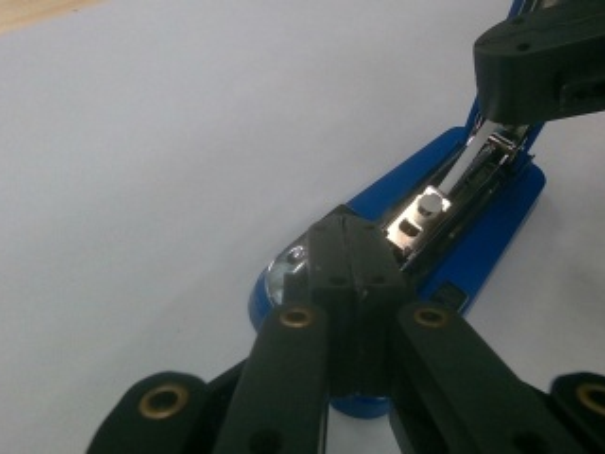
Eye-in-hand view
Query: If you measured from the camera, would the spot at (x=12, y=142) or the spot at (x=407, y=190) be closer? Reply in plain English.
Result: Out of the spot at (x=12, y=142) and the spot at (x=407, y=190), closest to the camera is the spot at (x=407, y=190).
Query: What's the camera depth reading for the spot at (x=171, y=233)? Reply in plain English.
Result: In this image, the depth of the spot at (x=171, y=233) is roughly 5.9 inches.
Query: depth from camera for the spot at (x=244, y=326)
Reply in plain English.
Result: The distance from the camera to the spot at (x=244, y=326) comes out to 5.2 inches.
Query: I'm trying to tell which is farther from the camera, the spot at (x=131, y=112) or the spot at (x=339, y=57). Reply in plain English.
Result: Seen from the camera, of the spot at (x=131, y=112) and the spot at (x=339, y=57) the further one is the spot at (x=339, y=57).
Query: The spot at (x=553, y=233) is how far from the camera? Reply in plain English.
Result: Relative to the camera, the spot at (x=553, y=233) sits at a depth of 6.7 inches.
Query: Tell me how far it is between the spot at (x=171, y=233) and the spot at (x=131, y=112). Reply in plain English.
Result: The actual distance between the spot at (x=171, y=233) and the spot at (x=131, y=112) is close to 2.9 inches.
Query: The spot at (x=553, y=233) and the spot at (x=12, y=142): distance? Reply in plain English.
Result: distance from the spot at (x=553, y=233) to the spot at (x=12, y=142) is roughly 9.0 inches
